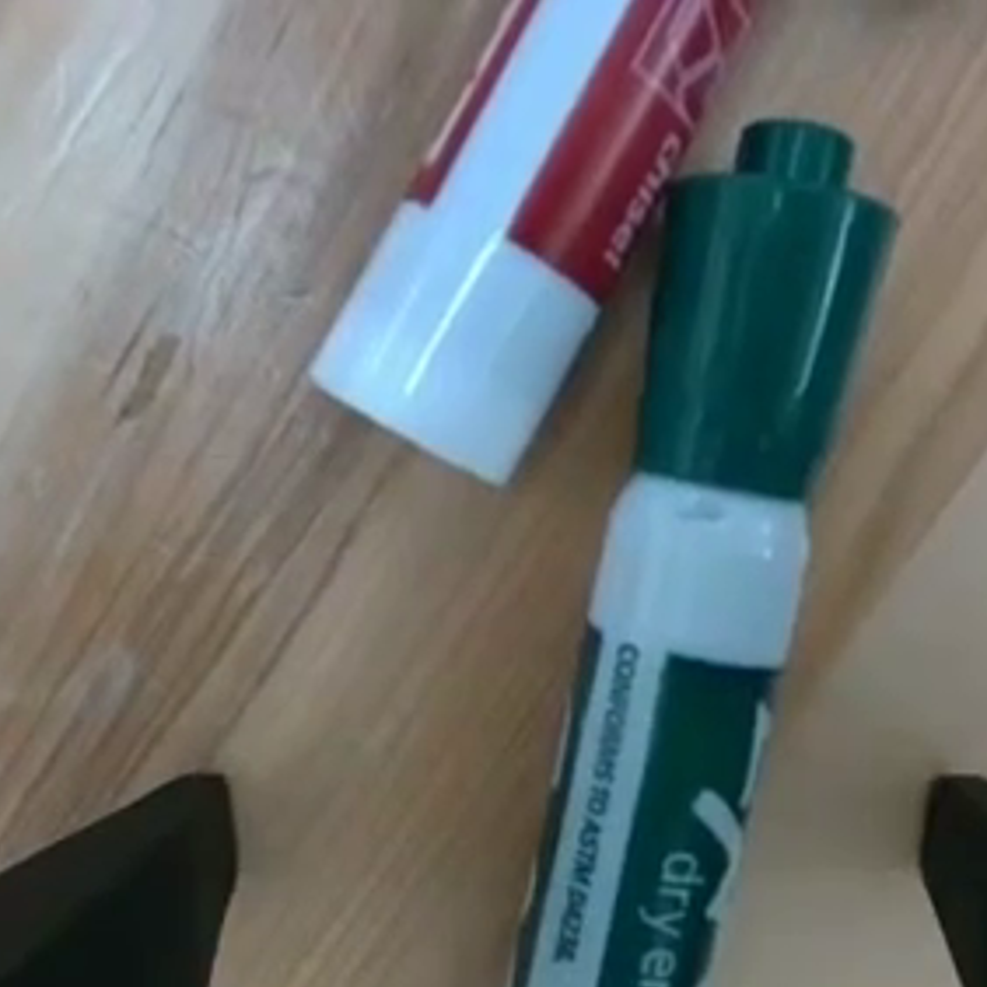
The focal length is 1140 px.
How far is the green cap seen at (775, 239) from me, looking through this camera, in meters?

0.082 m

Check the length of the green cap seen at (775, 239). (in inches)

1.1 in

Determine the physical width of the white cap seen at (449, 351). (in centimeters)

1.7 cm

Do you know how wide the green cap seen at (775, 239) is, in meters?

0.016 m

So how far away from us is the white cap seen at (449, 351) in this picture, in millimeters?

85 mm

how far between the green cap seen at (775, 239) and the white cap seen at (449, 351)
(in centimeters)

2.5 cm

